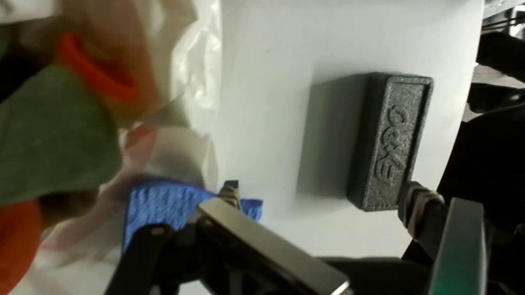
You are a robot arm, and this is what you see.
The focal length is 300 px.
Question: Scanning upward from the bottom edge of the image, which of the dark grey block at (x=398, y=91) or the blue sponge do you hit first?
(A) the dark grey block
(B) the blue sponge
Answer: B

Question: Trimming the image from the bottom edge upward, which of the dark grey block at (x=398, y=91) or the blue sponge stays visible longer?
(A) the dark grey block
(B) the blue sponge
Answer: A

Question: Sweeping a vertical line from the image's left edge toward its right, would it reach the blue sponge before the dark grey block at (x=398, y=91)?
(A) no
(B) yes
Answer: B

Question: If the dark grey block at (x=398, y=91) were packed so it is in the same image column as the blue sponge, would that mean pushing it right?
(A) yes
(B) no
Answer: B

